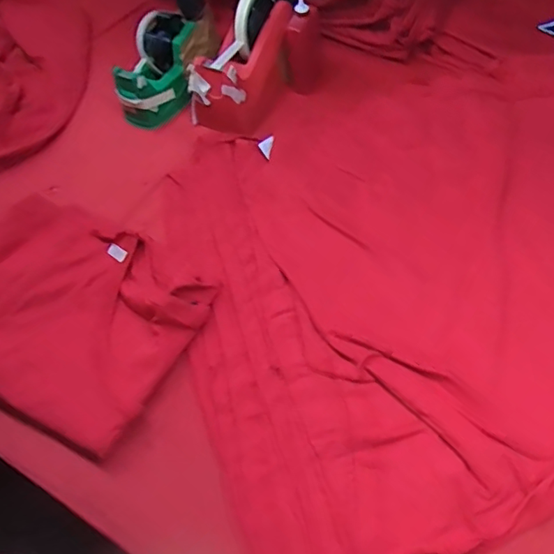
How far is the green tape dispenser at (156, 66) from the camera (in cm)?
67.5
